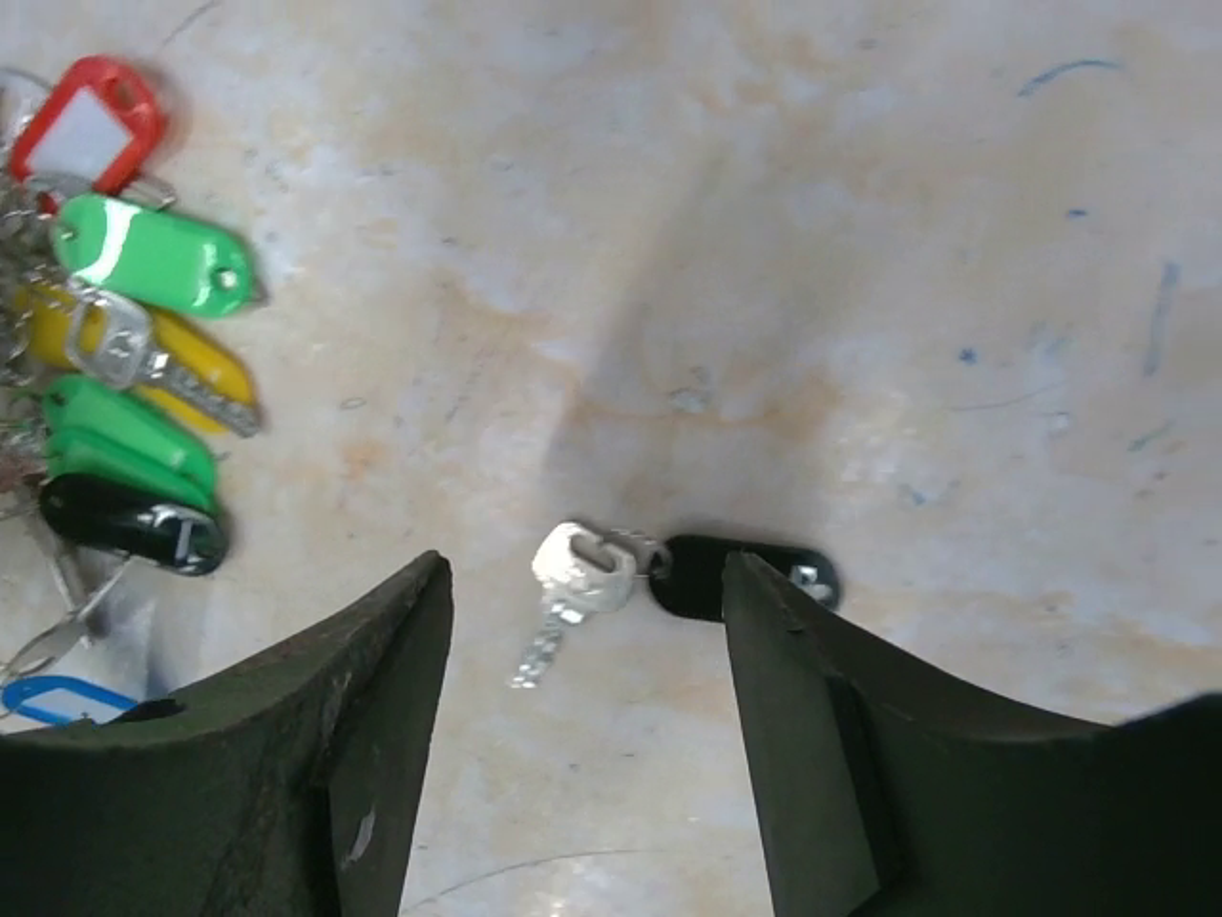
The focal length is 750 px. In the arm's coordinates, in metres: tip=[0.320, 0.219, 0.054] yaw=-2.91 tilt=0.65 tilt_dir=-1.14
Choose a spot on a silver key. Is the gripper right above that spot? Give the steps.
Silver key: pixel (583, 572)
Spot straight below the gripper: (618, 506)
Gap right in the image ~ -0.009 m
Gap up in the image ~ -0.018 m
Image right, in the arm's axes = (cos(yaw), sin(yaw)) = (cos(-2.91), sin(-2.91)) = (-0.973, -0.230)
Image up, in the arm's axes = (-sin(yaw), cos(yaw)) = (0.230, -0.973)
Move = gap right * image right + gap up * image up = -0.009 * (-0.973, -0.230) + (-0.018) * (0.230, -0.973) = (0.005, 0.020) m
Target = tip + move = (0.320, 0.219) + (0.005, 0.020) = (0.325, 0.239) m
Distance to move = sqrt(0.005**2 + 0.020**2) = 0.021 m
Lined up (within 0.02 m)? 0.021 >= 0.02, so no
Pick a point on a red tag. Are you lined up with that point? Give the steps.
Red tag: pixel (100, 125)
Spot straight below the gripper: (618, 506)
Gap right in the image ~ -0.124 m
Gap up in the image ~ 0.091 m
Image right, in the arm's axes = (cos(yaw), sin(yaw)) = (cos(-2.91), sin(-2.91)) = (-0.973, -0.230)
Image up, in the arm's axes = (-sin(yaw), cos(yaw)) = (0.230, -0.973)
Move = gap right * image right + gap up * image up = -0.124 * (-0.973, -0.230) + 0.091 * (0.230, -0.973) = (0.142, -0.060) m
Target = tip + move = (0.320, 0.219) + (0.142, -0.060) = (0.462, 0.159) m
Distance to move = sqrt(0.142**2 + (-0.060)**2) = 0.154 m
Lined up (within 0.02 m)? 0.154 >= 0.02, so no
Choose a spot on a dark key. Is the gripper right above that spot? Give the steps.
Dark key: pixel (100, 514)
Spot straight below the gripper: (618, 506)
Gap right in the image ~ -0.139 m
Gap up in the image ~ -0.006 m
Image right, in the arm's axes = (cos(yaw), sin(yaw)) = (cos(-2.91), sin(-2.91)) = (-0.973, -0.230)
Image up, in the arm's axes = (-sin(yaw), cos(yaw)) = (0.230, -0.973)
Move = gap right * image right + gap up * image up = -0.139 * (-0.973, -0.230) + (-0.006) * (0.230, -0.973) = (0.134, 0.038) m
Target = tip + move = (0.320, 0.219) + (0.134, 0.038) = (0.454, 0.257) m
Distance to move = sqrt(0.134**2 + 0.038**2) = 0.139 m
Lined up (within 0.02 m)? 0.139 >= 0.02, so no
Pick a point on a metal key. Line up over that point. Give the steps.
Metal key: pixel (128, 358)
Spot straight below the gripper: (618, 506)
Gap right in the image ~ -0.126 m
Gap up in the image ~ 0.036 m
Image right, in the arm's axes = (cos(yaw), sin(yaw)) = (cos(-2.91), sin(-2.91)) = (-0.973, -0.230)
Image up, in the arm's axes = (-sin(yaw), cos(yaw)) = (0.230, -0.973)
Move = gap right * image right + gap up * image up = -0.126 * (-0.973, -0.230) + 0.036 * (0.230, -0.973) = (0.131, -0.006) m
Target = tip + move = (0.320, 0.219) + (0.131, -0.006) = (0.451, 0.213) m
Distance to move = sqrt(0.131**2 + (-0.006)**2) = 0.131 m
Lined up to begin with (within 0.02 m)? 0.131 >= 0.02, so no
